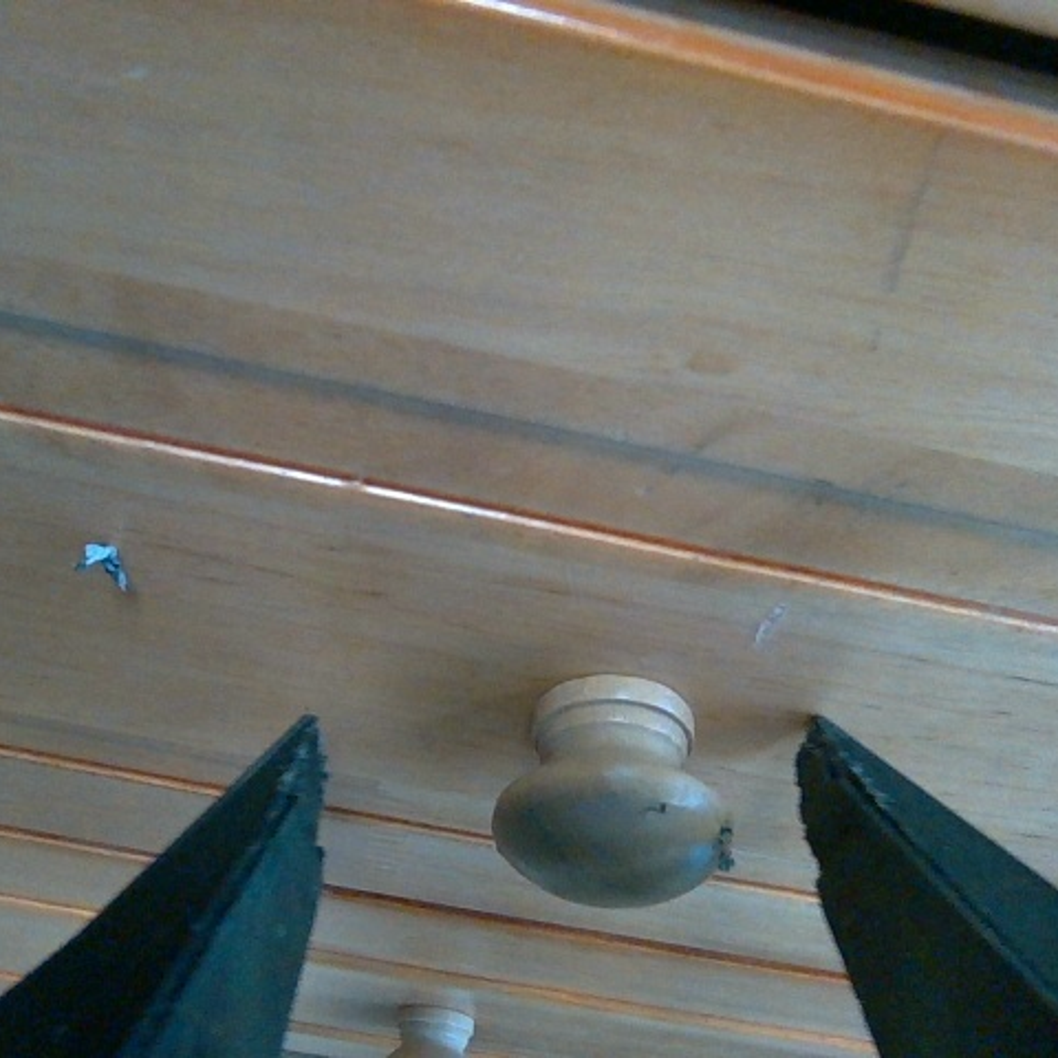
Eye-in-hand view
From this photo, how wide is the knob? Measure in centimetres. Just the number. 2.2
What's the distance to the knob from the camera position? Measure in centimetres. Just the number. 8.7
